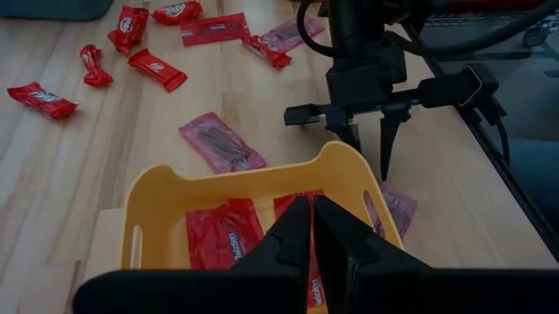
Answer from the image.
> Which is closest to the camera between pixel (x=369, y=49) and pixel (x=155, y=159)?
pixel (x=369, y=49)
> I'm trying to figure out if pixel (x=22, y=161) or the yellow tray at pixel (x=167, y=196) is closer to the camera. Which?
the yellow tray at pixel (x=167, y=196)
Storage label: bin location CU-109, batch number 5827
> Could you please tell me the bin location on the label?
CU-109
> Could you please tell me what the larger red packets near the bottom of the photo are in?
The larger red packets are in a yellow-orange bin.
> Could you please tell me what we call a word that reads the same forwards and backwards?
A palindrome
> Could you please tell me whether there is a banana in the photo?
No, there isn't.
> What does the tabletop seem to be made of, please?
The tabletop seems to be made of wood.
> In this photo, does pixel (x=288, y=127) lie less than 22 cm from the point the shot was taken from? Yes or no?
no
